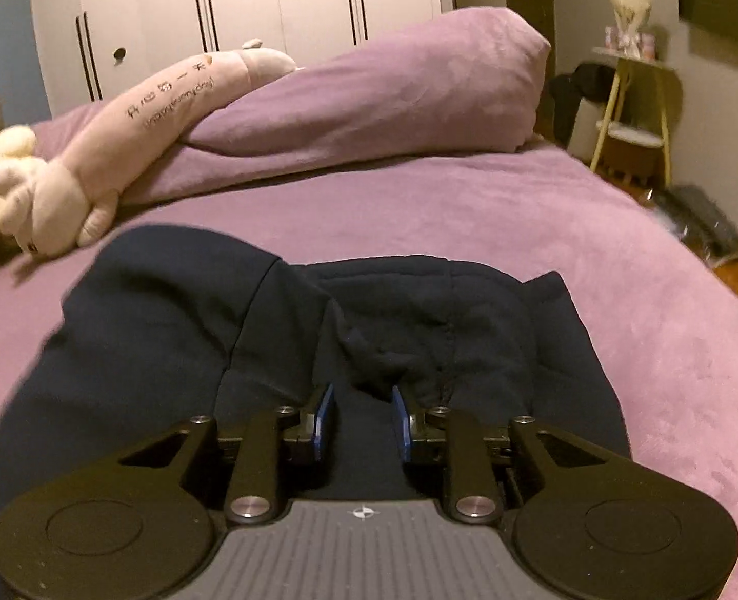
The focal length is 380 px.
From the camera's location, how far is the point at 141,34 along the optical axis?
4.853ft

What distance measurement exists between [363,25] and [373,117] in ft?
5.345

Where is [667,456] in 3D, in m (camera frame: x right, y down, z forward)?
(0.160, 0.082, 0.145)

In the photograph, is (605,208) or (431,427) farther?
(605,208)

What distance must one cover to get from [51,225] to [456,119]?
2.209 ft

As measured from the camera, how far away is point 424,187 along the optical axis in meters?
0.455

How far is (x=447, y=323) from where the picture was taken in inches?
6.29

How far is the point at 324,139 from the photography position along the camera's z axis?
1.713ft

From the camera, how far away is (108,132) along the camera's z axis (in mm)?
481

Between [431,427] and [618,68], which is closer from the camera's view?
[431,427]

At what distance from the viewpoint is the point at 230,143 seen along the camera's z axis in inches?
21.35

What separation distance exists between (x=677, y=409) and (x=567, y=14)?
2.967 meters

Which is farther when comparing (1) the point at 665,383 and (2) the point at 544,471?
(1) the point at 665,383

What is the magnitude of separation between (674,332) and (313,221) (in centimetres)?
37.2

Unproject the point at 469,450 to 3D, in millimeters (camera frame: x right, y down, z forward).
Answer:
(21, 32, 75)

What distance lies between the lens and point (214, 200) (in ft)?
1.763

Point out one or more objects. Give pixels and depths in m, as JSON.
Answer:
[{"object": "bed", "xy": [641, 285], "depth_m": 0.265}, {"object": "wardrobe", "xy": [256, 13], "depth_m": 1.539}, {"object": "long plush toy", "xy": [154, 126], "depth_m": 0.514}, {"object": "purple pillow", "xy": [384, 95], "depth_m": 0.491}, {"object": "small side table", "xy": [630, 135], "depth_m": 1.440}]

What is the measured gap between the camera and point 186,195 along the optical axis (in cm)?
57.3
